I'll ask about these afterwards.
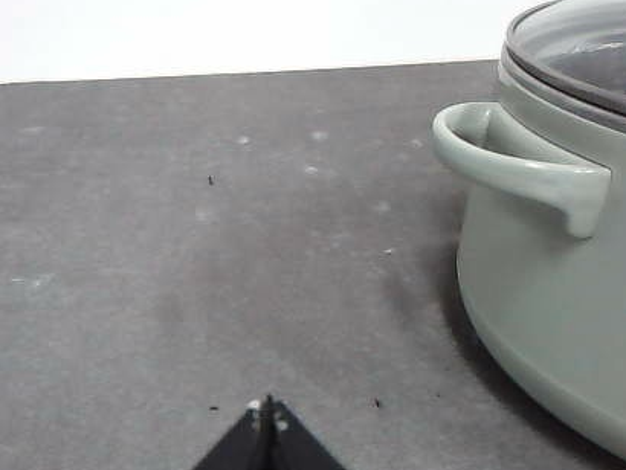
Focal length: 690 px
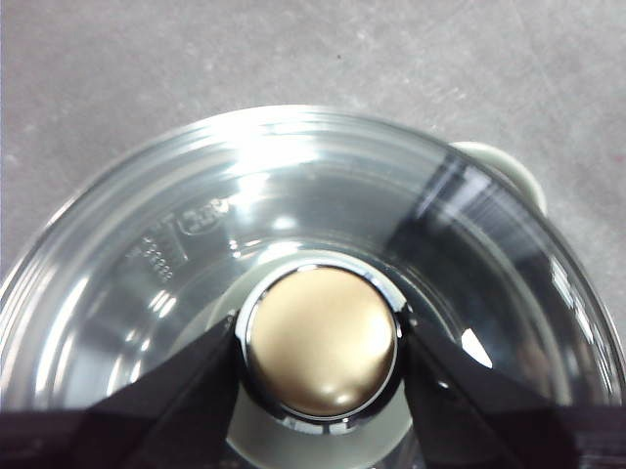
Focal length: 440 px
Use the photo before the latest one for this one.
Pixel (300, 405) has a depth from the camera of 11.9 inches.
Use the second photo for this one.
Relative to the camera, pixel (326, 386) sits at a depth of 4.0 inches.
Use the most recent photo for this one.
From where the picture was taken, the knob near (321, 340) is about 4.1 inches away.
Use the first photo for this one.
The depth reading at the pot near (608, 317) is 9.4 inches.
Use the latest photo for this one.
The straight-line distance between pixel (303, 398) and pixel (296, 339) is 0.5 inches.
